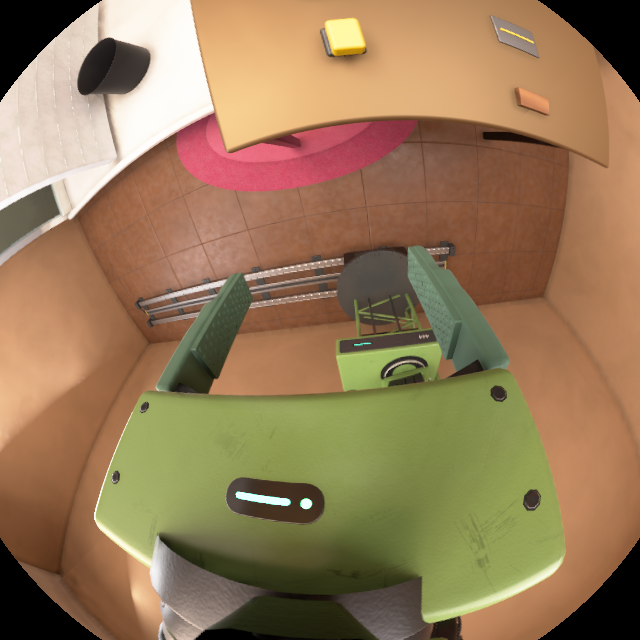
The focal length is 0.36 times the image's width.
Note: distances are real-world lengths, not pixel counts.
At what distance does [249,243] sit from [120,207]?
44.62 inches

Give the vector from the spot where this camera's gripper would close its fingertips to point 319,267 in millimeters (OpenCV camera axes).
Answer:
(-6, -296, 1279)

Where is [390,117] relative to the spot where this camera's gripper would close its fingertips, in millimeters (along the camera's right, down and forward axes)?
(139, -379, 187)

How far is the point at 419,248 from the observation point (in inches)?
4.80

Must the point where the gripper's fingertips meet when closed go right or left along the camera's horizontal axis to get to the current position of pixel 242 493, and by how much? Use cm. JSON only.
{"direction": "left", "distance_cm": 1.7}

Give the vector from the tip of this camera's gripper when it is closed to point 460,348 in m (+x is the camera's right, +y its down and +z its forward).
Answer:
(0.051, 0.040, -0.066)

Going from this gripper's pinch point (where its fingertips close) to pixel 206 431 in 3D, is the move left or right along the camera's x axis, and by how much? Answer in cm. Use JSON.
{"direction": "left", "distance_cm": 2.9}

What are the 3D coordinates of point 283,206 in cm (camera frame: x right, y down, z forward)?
(-20.9, -65.0, 121.9)

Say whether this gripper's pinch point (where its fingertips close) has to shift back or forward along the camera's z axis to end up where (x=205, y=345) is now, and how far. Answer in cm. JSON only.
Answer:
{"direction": "back", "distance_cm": 4.4}

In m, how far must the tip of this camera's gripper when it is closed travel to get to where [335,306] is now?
1.520

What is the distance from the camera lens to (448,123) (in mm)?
808

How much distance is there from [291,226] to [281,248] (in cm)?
16.0

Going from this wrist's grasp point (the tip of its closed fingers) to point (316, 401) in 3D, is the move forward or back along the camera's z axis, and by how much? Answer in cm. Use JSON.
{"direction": "back", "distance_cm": 9.5}

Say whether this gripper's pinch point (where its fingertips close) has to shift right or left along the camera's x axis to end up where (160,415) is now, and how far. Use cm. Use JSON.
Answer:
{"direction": "left", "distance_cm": 4.8}

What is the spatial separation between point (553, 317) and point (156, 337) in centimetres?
371.7

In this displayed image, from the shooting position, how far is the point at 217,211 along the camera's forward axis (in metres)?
1.234

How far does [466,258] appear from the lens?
132.8cm

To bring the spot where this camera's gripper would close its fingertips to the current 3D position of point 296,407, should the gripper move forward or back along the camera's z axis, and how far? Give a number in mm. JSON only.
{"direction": "back", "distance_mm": 95}

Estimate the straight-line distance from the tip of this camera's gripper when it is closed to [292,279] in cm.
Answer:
140.4

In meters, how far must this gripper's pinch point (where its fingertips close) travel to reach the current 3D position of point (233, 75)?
0.526
